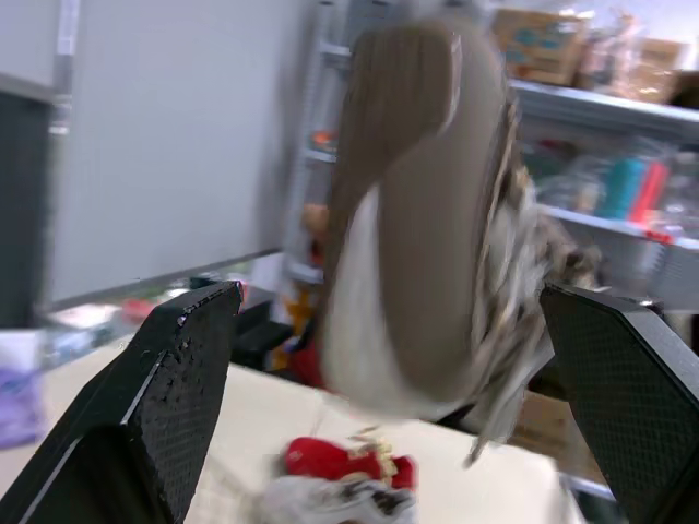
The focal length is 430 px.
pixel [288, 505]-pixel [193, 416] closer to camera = pixel [193, 416]
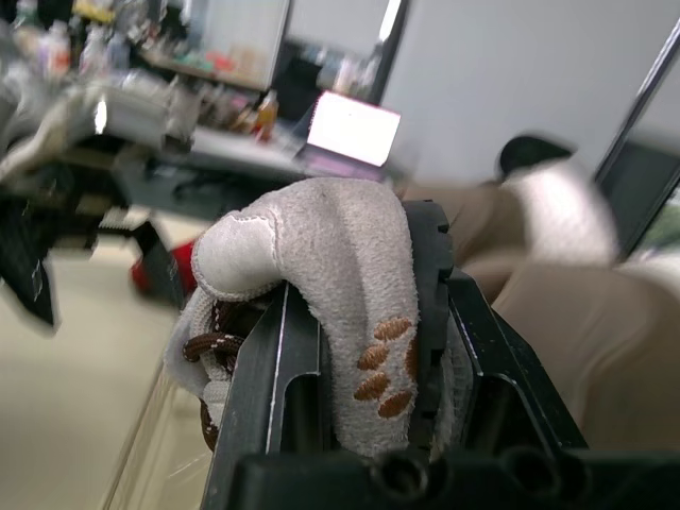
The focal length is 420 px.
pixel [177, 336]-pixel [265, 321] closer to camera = pixel [265, 321]
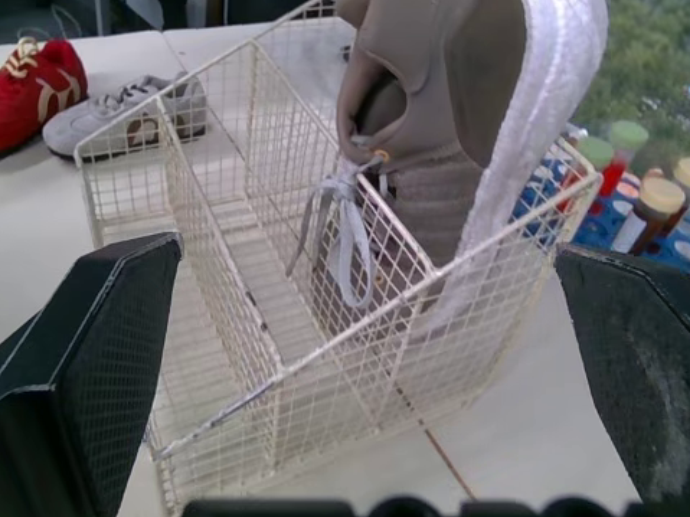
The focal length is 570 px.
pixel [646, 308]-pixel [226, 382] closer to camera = pixel [646, 308]
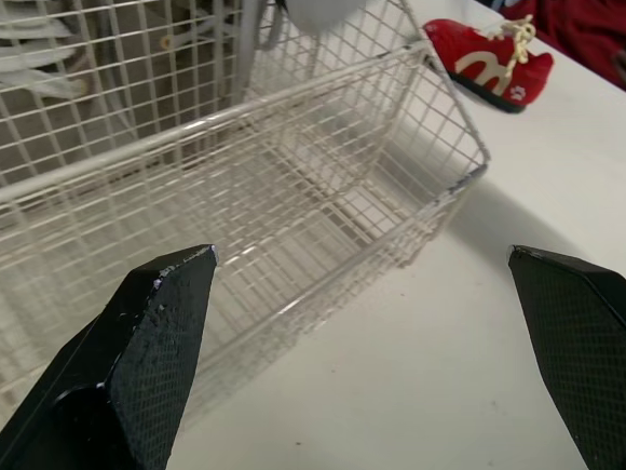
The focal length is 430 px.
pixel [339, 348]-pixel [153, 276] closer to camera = pixel [153, 276]
